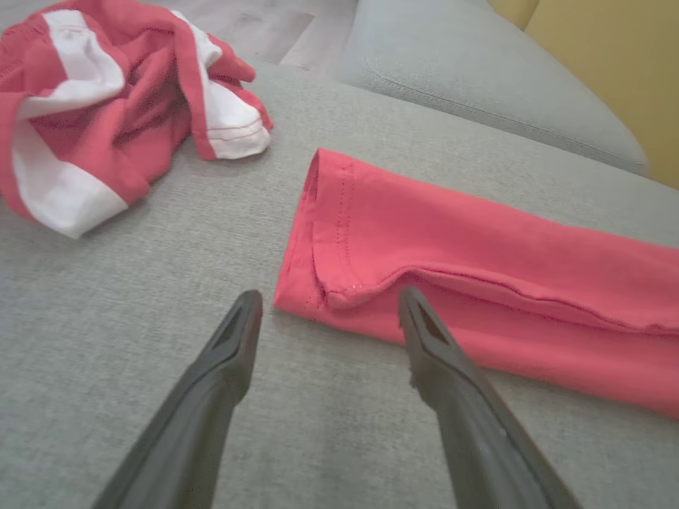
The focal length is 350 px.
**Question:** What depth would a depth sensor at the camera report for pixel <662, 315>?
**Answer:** 7.4 inches.

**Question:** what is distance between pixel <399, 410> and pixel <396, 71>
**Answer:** Somewhere around 21.2 inches.

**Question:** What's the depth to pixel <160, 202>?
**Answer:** It's about 6.9 inches away.

